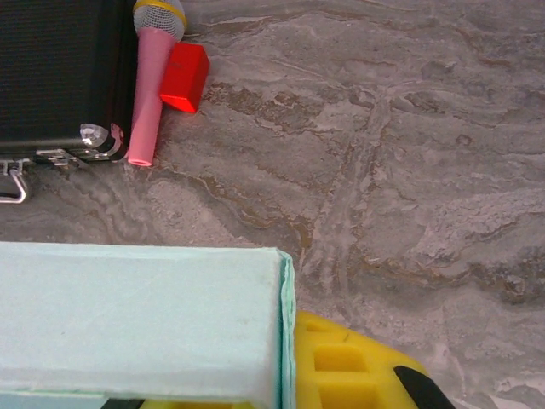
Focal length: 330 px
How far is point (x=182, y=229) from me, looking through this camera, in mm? 317
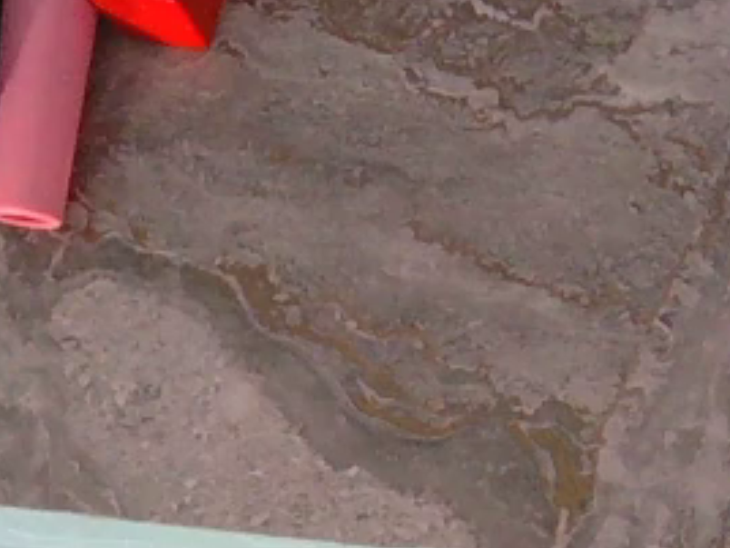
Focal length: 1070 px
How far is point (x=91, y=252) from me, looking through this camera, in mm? 328
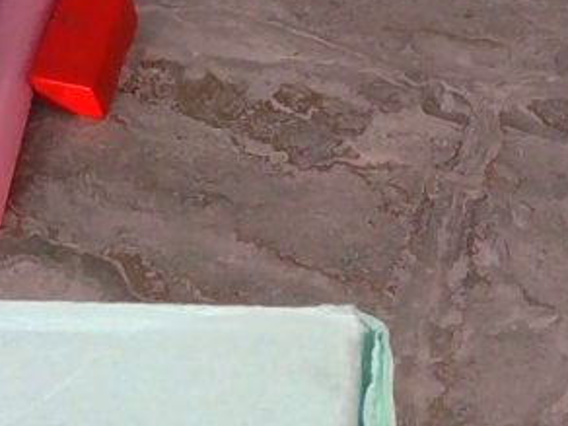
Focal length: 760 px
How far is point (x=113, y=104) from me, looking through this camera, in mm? 379
